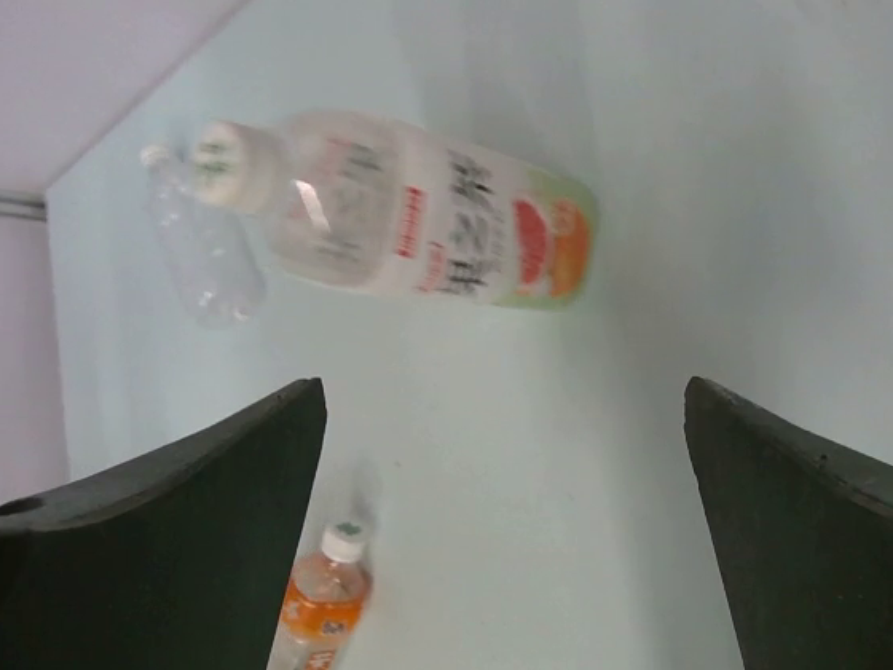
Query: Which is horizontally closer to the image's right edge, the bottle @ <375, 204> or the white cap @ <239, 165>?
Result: the bottle
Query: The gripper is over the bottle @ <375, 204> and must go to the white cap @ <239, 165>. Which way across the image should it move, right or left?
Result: left
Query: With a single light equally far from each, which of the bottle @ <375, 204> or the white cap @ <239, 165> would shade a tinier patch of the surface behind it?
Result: the white cap
